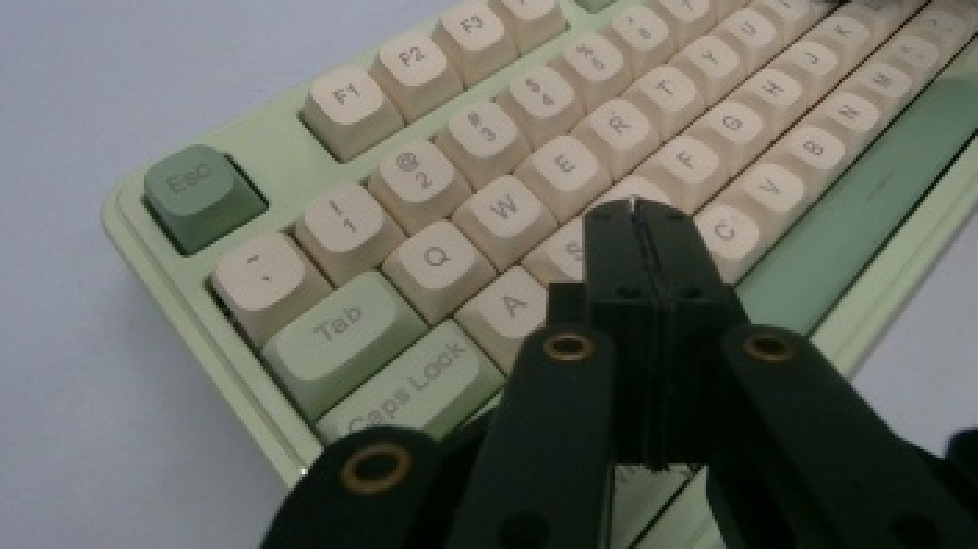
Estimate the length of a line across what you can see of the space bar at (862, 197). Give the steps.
Real size ≈ 1.7 cm
Endpoints: (843, 179), (895, 229)
Size in the image = √((895 - 843)² + (229 - 179)²) = 72 px
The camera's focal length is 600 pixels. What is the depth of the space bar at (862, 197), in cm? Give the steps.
Distance = focal length · real size / size in the image = 600 · 1.7 / 72 = 14.2 cm
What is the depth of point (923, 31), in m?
0.18
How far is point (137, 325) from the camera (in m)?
0.15
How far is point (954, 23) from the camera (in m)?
0.19
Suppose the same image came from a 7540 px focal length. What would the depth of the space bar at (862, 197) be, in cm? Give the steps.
Distance = focal length · real size / size in the image = 7540 · 1.7 / 72 = 178.0 cm
